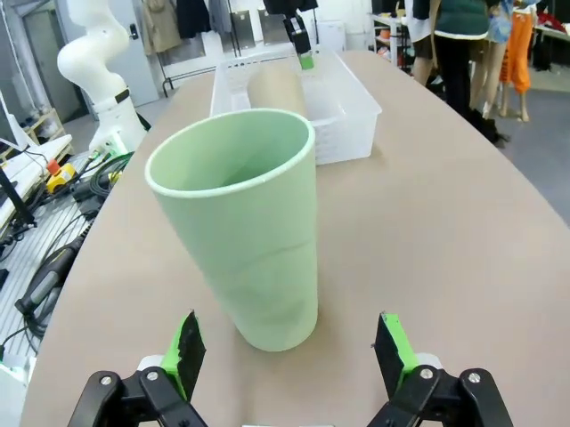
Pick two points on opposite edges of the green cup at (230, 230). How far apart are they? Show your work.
Real size ≈ 7.0 cm
Edges: (176, 232), (315, 228)
Size in pixels = √((315 - 176)² + (232 - 228)²) = 139 px
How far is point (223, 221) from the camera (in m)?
0.131
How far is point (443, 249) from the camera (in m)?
0.282
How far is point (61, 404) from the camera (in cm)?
20.6
